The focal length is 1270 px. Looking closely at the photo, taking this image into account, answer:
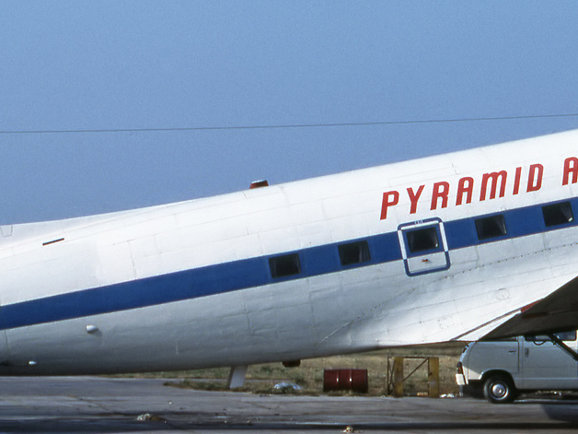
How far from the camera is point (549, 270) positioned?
2001 centimetres

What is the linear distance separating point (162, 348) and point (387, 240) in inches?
152

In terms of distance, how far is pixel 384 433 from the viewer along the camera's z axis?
20347 mm

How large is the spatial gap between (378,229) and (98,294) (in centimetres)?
442

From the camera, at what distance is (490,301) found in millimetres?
20018

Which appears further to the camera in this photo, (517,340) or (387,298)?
(517,340)

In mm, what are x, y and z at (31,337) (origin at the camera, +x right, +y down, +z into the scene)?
(-3841, 1808, 19147)

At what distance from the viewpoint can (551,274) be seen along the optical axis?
787 inches

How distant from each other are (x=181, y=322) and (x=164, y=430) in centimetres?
242

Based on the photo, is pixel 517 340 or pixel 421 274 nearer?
pixel 421 274

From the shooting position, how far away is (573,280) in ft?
62.0

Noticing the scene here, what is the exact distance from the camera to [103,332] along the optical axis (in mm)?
19218

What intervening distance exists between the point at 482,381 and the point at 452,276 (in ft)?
38.7

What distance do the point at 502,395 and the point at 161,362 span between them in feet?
44.7

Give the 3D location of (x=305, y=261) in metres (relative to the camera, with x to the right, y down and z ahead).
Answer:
(0.25, 0.69, 19.67)

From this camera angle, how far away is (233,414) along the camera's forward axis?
2538 centimetres

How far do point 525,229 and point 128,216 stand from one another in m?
6.24

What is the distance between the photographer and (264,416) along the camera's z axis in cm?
2448

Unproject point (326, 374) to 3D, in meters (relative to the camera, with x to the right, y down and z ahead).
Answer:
(1.07, 4.51, 36.27)

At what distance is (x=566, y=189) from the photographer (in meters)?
20.1

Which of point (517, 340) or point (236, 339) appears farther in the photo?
point (517, 340)
